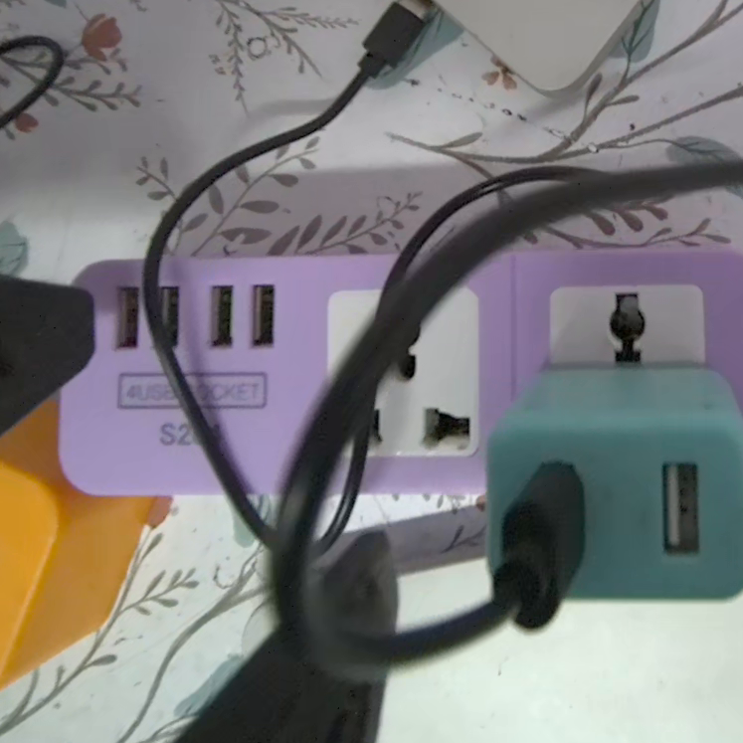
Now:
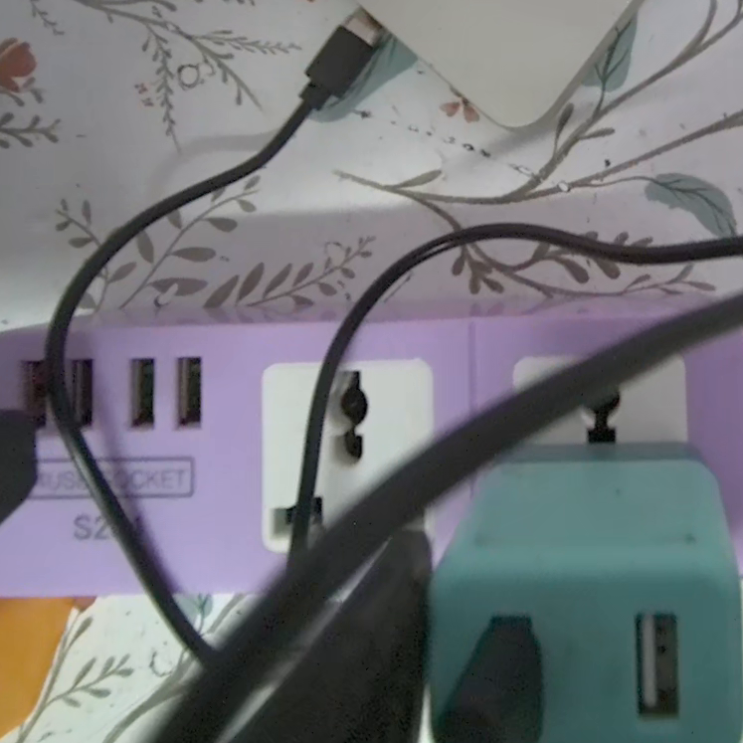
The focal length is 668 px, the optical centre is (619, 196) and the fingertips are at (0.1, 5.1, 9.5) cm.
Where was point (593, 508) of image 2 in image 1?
[624, 393]
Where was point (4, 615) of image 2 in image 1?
[95, 514]
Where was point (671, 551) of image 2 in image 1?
[692, 414]
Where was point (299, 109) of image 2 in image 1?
[357, 76]
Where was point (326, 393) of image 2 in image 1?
[384, 319]
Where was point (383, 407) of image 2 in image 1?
[435, 332]
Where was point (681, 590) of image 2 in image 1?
[702, 442]
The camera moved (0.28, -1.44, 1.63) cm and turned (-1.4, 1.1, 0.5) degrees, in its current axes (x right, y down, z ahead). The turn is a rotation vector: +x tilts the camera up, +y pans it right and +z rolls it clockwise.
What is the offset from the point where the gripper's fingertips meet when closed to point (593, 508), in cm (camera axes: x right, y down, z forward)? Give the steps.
In image 1: (624, 393)
Lens distortion: small
With the camera's turn undone = (624, 393) rotated by (1.4, -1.1, -0.5) degrees = (613, 375)
Shift in y = 375 - 508 = -133 px
Pixels from centre = 375 - 196 = 179 px
Depth = (focal length · move down - pixels from centre · move ahead) / shift = (668 · (-1.44) - 179 · 1.63) / (-133) = (-961.92 - 291.77) / (-133) = -1253.69 / (-133) = 9.4 cm
Right of the camera ≈ -0.4 cm
Down from the camera ≈ 4.1 cm
Offset = (right, down, depth) - fingertips = (-0.4, 4.1, 9.4) - (0.1, 5.1, 9.5) = (-0.5, -1.0, -0.1) cm
Would closing now pinch that exact spot? yes
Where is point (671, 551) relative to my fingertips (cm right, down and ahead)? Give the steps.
In image 1: (692, 414)
Lens distortion: small
With the camera's turn undone = (692, 414) rotated by (1.4, -1.1, -0.5) degrees = (680, 395)
Shift in y = 395 - 551 = -156 px
Pixels from centre = 395 - 196 = 199 px
Depth = (focal length · move down - pixels from centre · move ahead) / shift = (668 · (-1.44) - 199 · 1.63) / (-156) = (-961.92 - 324.37) / (-156) = -1286.29 / (-156) = 8.2 cm
Right of the camera ≈ 0.6 cm
Down from the camera ≈ 4.1 cm
Offset = (right, down, depth) - fingertips = (0.6, 4.1, 8.2) - (0.1, 5.1, 9.5) = (0.5, -1.0, -1.3) cm
Would closing now pinch that exact spot? maybe
